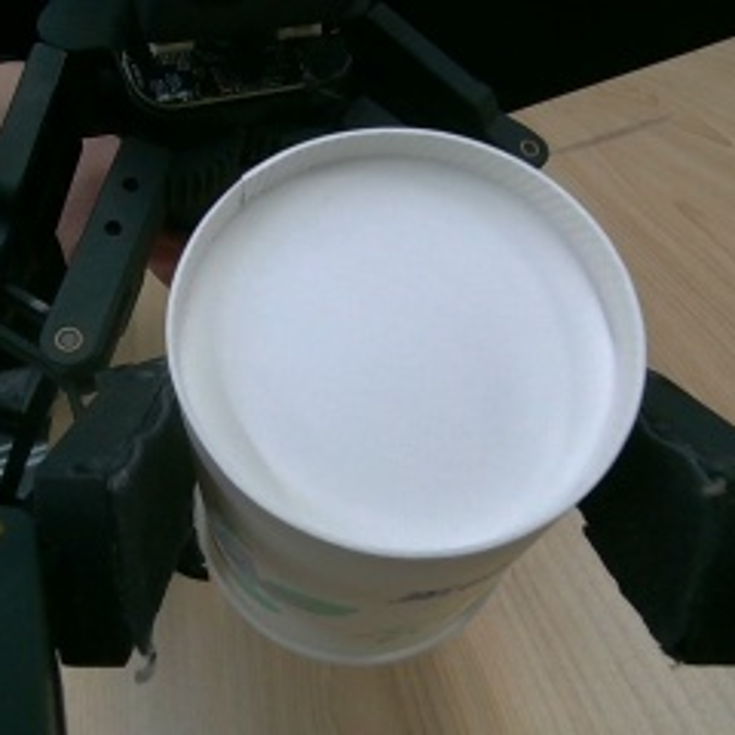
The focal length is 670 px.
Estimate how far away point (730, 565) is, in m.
0.07
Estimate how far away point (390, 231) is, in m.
0.09
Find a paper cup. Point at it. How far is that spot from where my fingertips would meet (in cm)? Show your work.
Where the fingertips would meet: pixel (379, 405), depth ≈ 11.2 cm
Paper cup: pixel (405, 326), depth ≈ 8.4 cm
Forward = object depth − fingertip depth = 8.4 − 11.2 = -2.8 cm
Right of the fingertips ≈ 0.1 cm
Down from the fingertips ≈ -1.2 cm
Total distance = √(forward² + right² + down²) = √((-2.8)² + 0.1² + (-1.2)²) = 3.0 cm
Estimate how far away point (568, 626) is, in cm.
20.8
